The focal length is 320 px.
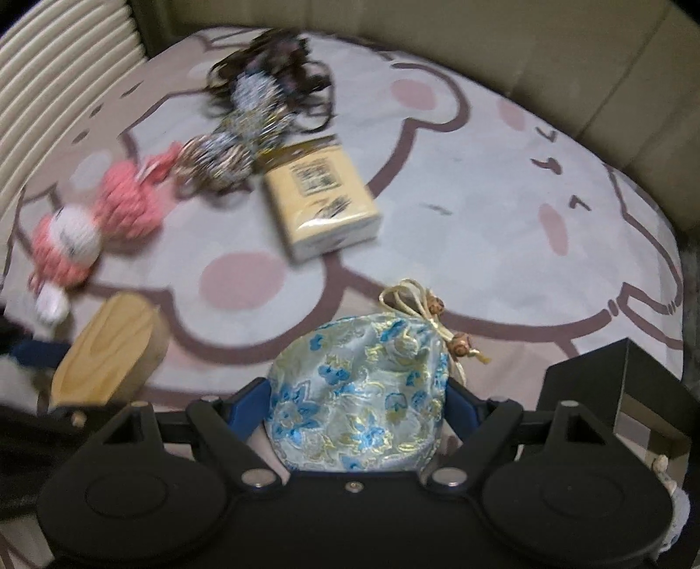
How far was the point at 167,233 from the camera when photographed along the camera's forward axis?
18.6 cm

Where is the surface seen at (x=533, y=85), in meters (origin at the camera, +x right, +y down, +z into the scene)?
(0.183, -0.220, 0.241)

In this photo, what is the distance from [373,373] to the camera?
11.3 cm

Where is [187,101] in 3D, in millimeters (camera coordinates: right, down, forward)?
(-152, -186, 234)

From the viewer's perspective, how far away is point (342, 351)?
0.374 feet

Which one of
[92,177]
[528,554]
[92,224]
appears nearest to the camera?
[528,554]

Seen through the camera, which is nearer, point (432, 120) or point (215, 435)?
point (215, 435)

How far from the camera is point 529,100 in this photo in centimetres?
25.9

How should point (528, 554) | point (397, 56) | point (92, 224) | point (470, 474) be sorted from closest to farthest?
point (528, 554) → point (470, 474) → point (92, 224) → point (397, 56)

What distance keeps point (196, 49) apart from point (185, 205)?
0.865ft

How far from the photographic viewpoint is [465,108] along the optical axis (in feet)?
0.810

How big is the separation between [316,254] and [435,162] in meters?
0.117

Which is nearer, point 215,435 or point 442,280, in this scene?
point 215,435

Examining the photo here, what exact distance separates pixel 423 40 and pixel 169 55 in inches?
12.06

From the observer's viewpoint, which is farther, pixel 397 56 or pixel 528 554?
pixel 397 56

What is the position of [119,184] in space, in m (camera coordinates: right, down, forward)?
(-0.137, -0.070, 0.149)

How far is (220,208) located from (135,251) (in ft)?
0.212

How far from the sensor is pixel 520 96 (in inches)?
10.26

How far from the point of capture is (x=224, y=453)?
0.063 metres

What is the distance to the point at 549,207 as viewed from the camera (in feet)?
0.725

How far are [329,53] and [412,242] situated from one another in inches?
9.21

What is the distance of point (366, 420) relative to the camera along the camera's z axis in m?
0.108

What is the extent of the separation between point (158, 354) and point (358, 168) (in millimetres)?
173
